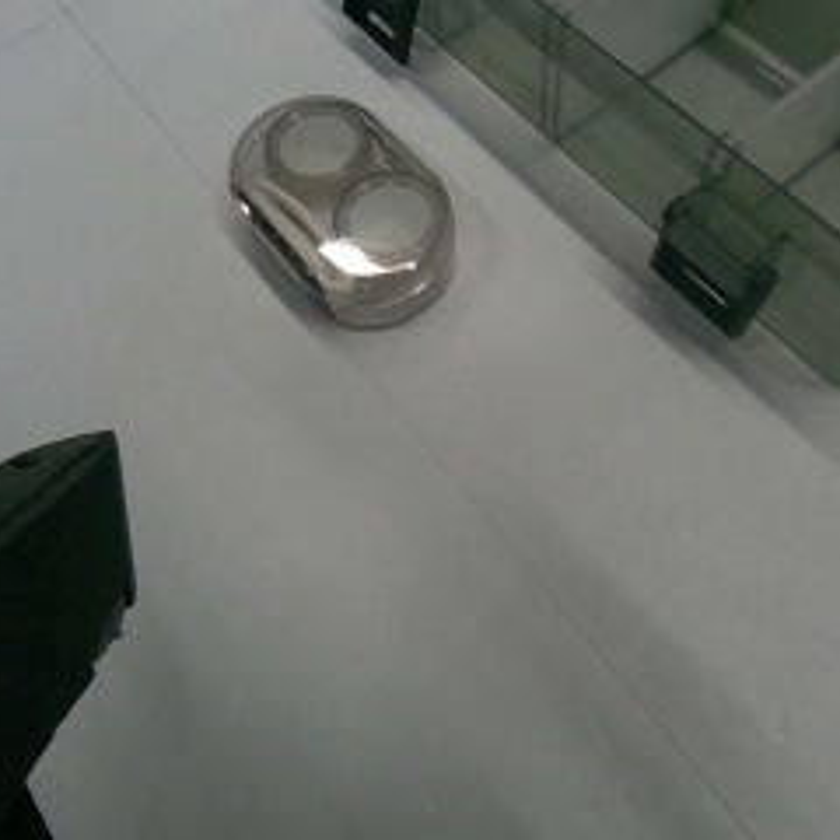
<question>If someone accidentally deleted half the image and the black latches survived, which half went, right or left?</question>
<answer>Left</answer>
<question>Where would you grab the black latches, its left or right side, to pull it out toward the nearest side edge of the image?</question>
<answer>Right</answer>
